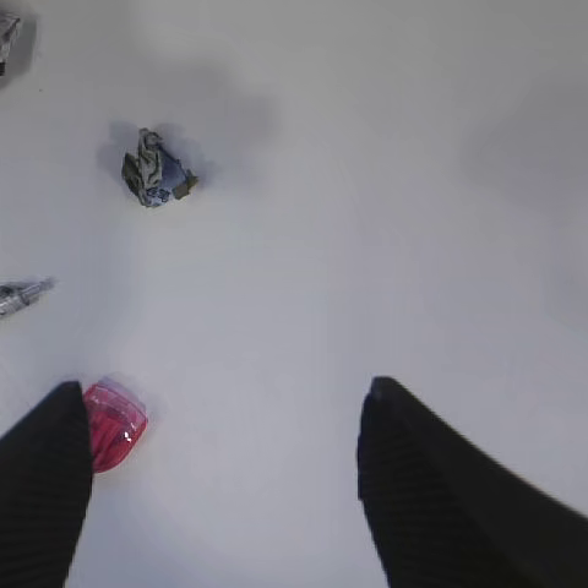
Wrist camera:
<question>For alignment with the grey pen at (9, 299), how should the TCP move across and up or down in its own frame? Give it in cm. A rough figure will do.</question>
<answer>Left 11 centimetres, down 7 centimetres.</answer>
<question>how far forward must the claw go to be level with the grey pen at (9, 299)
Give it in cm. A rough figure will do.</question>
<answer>About 18 centimetres.</answer>
